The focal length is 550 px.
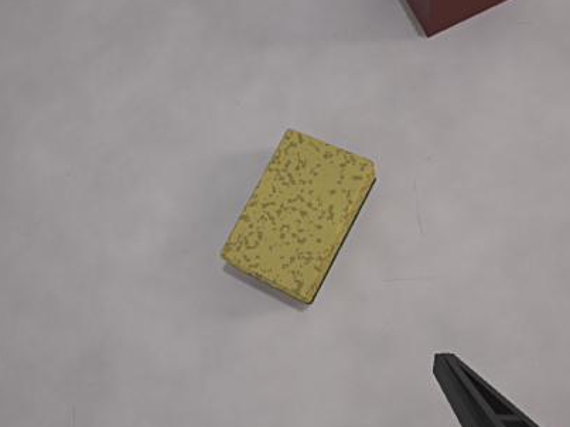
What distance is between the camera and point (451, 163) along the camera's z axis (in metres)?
0.341

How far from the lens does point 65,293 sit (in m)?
0.370

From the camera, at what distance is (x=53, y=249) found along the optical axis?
1.252ft

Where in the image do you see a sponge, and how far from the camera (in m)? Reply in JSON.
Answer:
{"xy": [300, 215], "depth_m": 0.322}

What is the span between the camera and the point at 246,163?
0.370 metres

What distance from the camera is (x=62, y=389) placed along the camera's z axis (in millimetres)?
350

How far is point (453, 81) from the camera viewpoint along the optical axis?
356mm

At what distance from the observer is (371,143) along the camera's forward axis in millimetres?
355

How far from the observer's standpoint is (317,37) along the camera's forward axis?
0.387 metres
